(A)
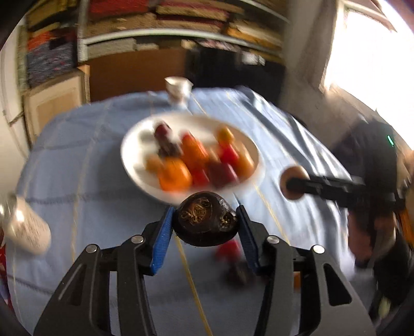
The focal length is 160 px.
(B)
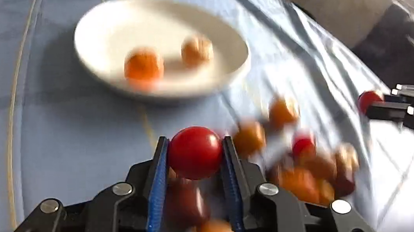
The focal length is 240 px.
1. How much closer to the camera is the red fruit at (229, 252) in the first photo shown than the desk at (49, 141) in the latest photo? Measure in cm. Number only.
4.3
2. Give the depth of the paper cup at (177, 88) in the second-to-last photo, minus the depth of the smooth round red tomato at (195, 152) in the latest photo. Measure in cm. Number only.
31.7
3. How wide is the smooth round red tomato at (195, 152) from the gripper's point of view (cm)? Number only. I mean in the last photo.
2.5
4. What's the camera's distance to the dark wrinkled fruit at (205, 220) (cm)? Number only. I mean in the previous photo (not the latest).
10.4
